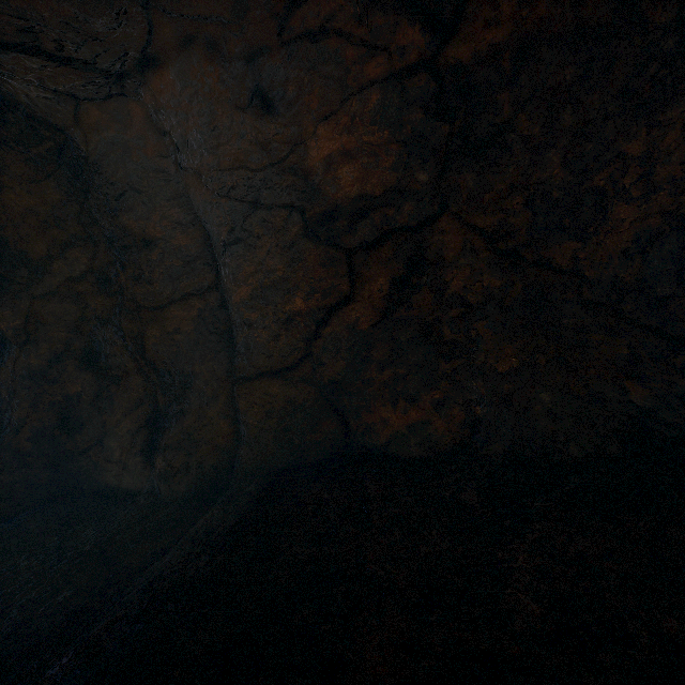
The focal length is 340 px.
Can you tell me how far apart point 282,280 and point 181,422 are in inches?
89.4

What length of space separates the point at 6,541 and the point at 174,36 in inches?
224

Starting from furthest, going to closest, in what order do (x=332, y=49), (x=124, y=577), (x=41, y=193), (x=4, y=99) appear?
(x=41, y=193) > (x=4, y=99) > (x=332, y=49) > (x=124, y=577)

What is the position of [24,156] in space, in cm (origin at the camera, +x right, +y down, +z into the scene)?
(-393, -229, 423)

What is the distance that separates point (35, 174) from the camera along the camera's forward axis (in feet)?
14.4

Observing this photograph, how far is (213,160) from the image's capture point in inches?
159

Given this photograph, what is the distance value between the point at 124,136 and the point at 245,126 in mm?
1515

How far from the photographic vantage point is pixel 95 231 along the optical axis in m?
4.77

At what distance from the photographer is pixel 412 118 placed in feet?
12.2

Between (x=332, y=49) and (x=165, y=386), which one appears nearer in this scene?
(x=332, y=49)

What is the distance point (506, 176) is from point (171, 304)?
4340mm

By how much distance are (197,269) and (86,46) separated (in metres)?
2.28

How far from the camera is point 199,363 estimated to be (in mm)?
4559

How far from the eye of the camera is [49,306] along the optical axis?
509 cm

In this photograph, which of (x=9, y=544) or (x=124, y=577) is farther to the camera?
(x=9, y=544)

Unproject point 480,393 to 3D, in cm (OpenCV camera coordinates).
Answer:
(140, 52, 350)

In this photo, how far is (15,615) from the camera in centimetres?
265

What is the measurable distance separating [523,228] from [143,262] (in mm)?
4704

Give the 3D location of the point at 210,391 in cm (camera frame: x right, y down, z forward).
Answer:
(-171, 63, 442)

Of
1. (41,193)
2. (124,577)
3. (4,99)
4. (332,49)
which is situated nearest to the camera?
(124,577)

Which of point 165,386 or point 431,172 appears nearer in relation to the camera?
point 431,172

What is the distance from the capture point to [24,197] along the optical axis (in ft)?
14.9

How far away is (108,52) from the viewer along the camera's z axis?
3.20 m
